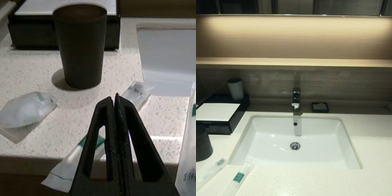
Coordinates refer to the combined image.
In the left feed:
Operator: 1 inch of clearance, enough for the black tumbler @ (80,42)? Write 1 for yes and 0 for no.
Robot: 0
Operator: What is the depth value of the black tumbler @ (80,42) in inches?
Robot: 13.1 inches
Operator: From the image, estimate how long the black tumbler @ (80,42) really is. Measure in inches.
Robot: 4.9 inches
